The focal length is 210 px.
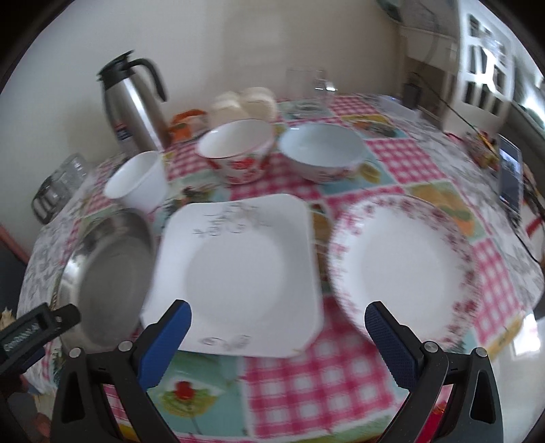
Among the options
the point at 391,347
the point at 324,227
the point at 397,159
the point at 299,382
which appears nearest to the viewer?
the point at 391,347

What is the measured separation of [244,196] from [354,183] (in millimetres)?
150

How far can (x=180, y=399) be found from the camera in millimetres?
134

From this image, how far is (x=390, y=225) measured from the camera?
212 mm

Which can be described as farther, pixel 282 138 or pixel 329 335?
pixel 282 138

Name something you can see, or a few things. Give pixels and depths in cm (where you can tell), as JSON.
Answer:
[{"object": "floral-rimmed round plate", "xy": [405, 272], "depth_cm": 18.2}, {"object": "square white plate", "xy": [238, 276], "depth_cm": 20.2}, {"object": "steel pan", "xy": [109, 276], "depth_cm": 22.5}, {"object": "small white bowl", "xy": [139, 180]}]

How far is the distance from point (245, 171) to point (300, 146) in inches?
3.40

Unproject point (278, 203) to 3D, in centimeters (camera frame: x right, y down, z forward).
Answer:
(0.3, -3.9, 22.1)

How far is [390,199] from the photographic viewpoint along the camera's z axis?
21.1 centimetres

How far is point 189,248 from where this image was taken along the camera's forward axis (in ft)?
0.731

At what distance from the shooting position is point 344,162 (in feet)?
0.805

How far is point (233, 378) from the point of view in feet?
0.488

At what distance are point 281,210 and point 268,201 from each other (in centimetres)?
1.9

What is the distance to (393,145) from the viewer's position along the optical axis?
309 mm

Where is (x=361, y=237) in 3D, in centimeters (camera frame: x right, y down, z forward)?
(9.0, -0.3, 20.7)

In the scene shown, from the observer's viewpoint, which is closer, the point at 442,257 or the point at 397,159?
the point at 442,257

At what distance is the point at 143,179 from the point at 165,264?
132 millimetres

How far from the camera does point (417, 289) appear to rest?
0.170 metres
